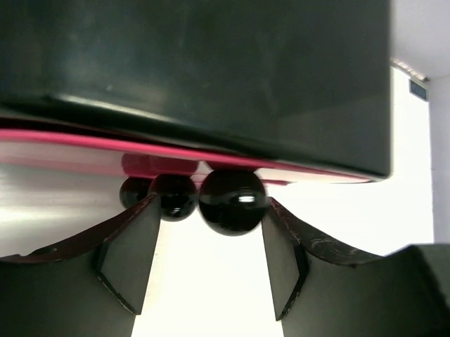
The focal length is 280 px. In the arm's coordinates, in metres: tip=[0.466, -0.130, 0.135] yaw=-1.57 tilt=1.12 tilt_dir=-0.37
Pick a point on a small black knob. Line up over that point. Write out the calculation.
Small black knob: at (233, 200)
Where the gripper would land: (209, 202)
Gap right in the picture ≈ -0.010 m, ignoring height (the point only appears right of the landing spot because of the viewpoint)
Gap up in the picture ≈ 0.000 m
Picture right, in the arm's axes = (cos(yaw), sin(yaw)) = (cos(-1.57), sin(-1.57)) = (0.001, -1.000)
Picture up, in the arm's axes = (-sin(yaw), cos(yaw)) = (1.000, 0.001)
Move = gap right × picture right + gap up × picture up = -0.010 × (0.001, -1.000) + 0.000 × (1.000, 0.001) = (0.000, 0.010) m
Goal = tip + move = (0.466, -0.130) + (0.000, 0.010) = (0.466, -0.120) m
Length of the move = √(0.000² + 0.010²) = 0.010 m
Already lined up (within 0.02 m)? 0.010 < 0.02, so yes
